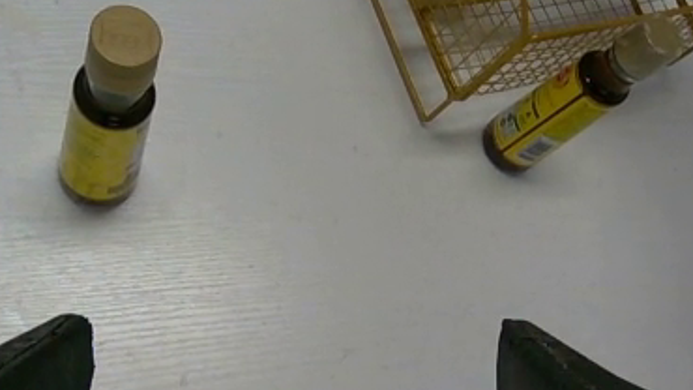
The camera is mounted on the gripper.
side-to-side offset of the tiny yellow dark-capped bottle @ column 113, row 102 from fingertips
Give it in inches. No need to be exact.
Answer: Left 3in.
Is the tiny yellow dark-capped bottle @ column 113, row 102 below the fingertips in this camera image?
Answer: No.
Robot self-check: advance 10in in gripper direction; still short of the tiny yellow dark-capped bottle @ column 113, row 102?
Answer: No.
